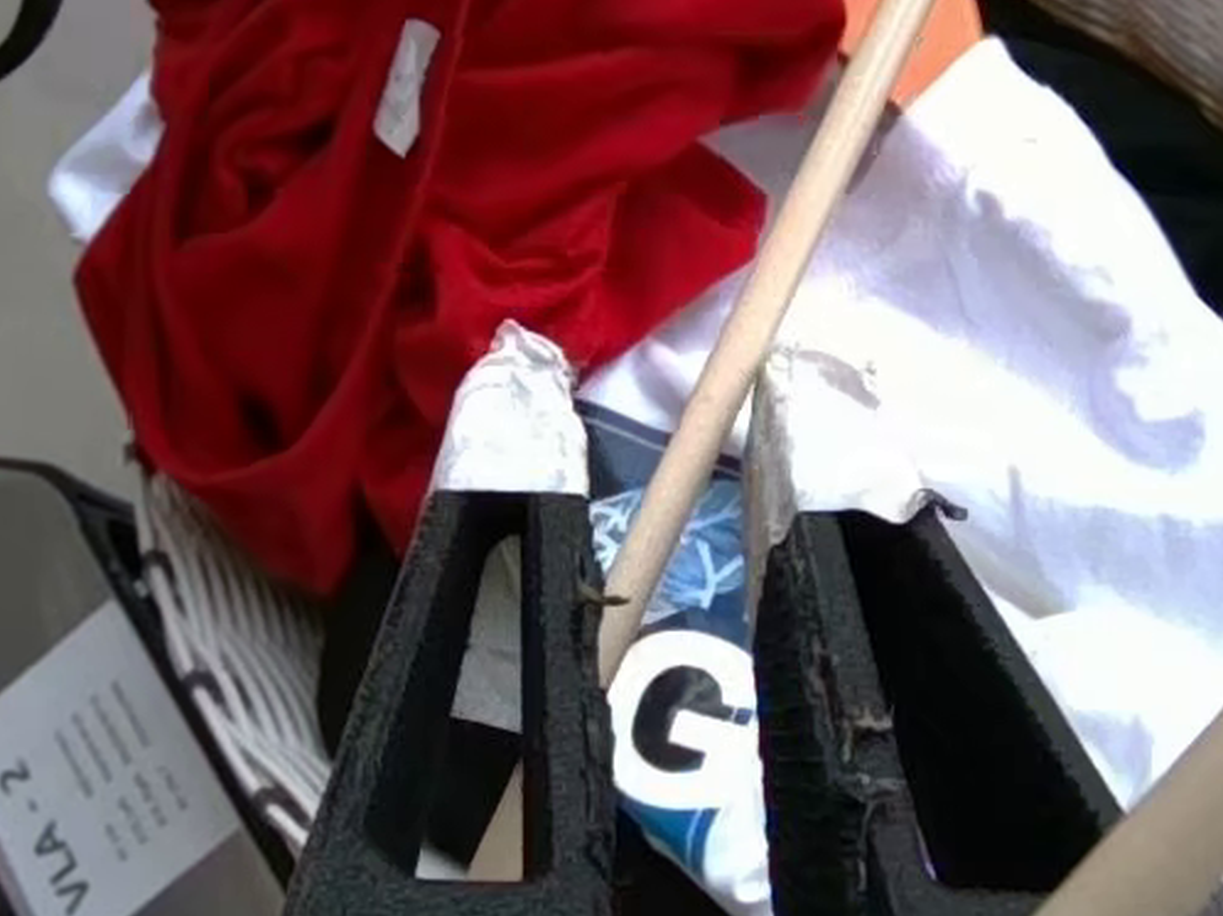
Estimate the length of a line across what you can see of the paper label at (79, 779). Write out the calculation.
Real size ≈ 9.9 cm
Edge pixels: (23, 673), (147, 905)
Size in the image = sqrt((147 - 23)^2 + (905 - 673)^2) = 263 px
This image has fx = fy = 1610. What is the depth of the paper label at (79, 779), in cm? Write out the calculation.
Distance = focal length * real size / size in the image = 1610 * 9.9 / 263 = 60.6 cm
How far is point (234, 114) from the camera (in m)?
0.413
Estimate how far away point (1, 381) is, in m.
0.955
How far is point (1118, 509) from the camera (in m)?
0.361
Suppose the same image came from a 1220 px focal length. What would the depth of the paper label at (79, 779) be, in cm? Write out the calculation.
Distance = focal length * real size / size in the image = 1220 * 9.9 / 263 = 45.9 cm
